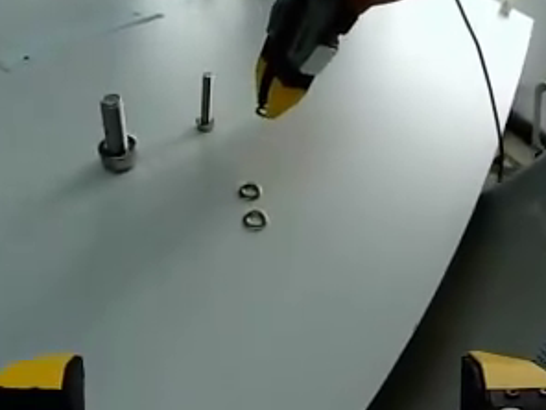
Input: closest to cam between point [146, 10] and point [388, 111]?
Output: Point [388, 111].
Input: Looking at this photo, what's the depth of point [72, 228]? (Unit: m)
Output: 0.274 metres.
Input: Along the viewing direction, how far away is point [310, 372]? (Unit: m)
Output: 0.227 metres.
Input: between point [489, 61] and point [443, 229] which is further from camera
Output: Point [489, 61].
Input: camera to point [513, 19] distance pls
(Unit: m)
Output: 1.221 metres.
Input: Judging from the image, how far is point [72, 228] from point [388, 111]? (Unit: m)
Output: 0.380 metres.
